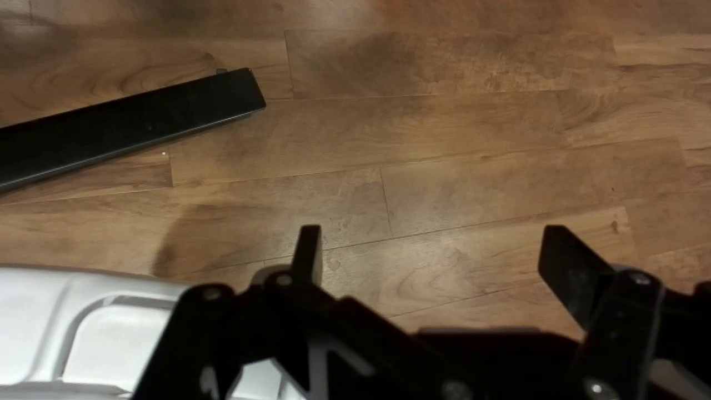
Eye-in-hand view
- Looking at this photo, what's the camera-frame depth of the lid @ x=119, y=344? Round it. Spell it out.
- Sixteen centimetres
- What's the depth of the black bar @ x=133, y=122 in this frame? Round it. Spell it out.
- Sixty-three centimetres
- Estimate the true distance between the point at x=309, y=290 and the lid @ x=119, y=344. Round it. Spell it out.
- Ten centimetres
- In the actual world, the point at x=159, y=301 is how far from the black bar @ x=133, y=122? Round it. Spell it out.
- Fifty-six centimetres
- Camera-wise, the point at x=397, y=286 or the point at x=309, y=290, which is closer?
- The point at x=309, y=290
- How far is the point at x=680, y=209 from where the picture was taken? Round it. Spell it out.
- One hundred nine centimetres
